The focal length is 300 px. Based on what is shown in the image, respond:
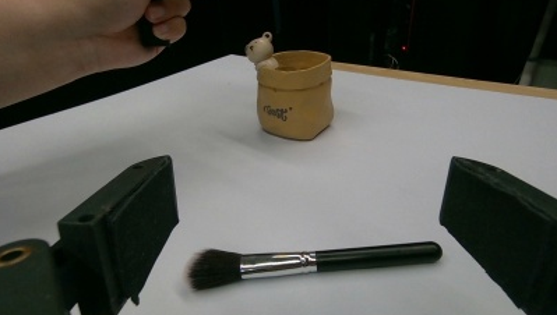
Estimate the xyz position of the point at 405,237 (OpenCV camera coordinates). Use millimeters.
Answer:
(84, 53, 199)

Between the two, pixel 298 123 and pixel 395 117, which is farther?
pixel 395 117

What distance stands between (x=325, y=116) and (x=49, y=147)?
0.343 m

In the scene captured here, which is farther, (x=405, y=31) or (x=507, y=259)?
(x=405, y=31)

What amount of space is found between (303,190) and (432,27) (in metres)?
1.784

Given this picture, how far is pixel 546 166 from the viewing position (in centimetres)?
24.2

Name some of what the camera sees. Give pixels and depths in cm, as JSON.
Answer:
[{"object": "brush", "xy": [314, 261], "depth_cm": 17.9}, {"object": "cup", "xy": [296, 95], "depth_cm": 29.6}]

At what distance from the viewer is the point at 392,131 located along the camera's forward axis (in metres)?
0.319

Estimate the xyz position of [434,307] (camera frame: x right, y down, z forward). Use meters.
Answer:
(0.082, 0.079, 0.157)

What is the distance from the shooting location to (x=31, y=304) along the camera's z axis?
46 millimetres

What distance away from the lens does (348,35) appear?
1467 millimetres

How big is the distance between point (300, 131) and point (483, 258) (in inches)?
9.59

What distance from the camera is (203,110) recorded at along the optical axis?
42.7 centimetres

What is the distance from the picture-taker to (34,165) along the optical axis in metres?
0.345

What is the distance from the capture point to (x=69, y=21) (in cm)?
22.2

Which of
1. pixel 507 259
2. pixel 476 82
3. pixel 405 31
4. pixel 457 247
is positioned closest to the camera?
pixel 507 259

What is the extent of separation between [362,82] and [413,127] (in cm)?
15.3

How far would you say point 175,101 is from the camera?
47.4cm
